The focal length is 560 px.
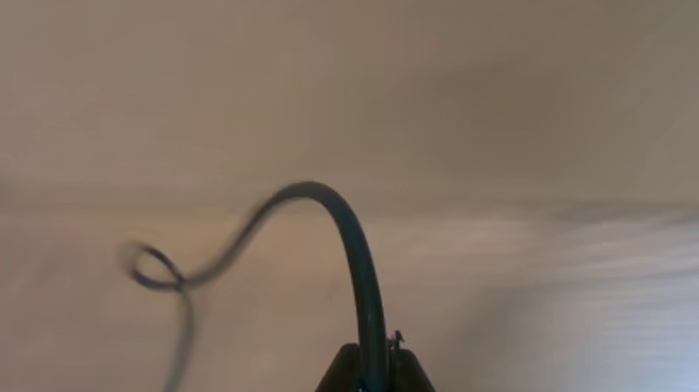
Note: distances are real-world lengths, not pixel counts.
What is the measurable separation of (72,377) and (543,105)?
0.36m

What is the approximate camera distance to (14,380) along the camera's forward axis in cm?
42.3

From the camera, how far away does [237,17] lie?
0.25 meters

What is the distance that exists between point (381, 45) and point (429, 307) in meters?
0.16

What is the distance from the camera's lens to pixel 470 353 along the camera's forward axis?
0.31m

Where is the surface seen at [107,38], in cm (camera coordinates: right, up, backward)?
(-12.2, 8.0, -28.7)

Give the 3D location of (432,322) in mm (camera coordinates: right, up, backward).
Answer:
(49, -73, -323)

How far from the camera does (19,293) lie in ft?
1.50

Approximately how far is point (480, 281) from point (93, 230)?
1.019ft

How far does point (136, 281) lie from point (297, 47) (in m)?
0.24

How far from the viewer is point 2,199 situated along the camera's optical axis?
0.51 meters

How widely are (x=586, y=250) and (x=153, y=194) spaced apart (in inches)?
12.68

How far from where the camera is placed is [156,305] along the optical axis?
0.40 metres

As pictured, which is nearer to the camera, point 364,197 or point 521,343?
point 521,343

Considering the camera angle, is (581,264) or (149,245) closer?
(581,264)

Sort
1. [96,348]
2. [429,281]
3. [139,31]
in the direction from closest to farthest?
[139,31] → [429,281] → [96,348]

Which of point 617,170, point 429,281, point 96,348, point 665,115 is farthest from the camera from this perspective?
point 96,348

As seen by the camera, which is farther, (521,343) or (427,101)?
(521,343)

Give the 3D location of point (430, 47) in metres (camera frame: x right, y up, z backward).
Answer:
(0.035, 0.064, -0.236)

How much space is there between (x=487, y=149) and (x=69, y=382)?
0.33 metres

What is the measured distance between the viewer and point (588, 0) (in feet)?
0.63

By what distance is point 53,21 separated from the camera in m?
0.28

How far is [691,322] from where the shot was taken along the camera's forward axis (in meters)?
0.27
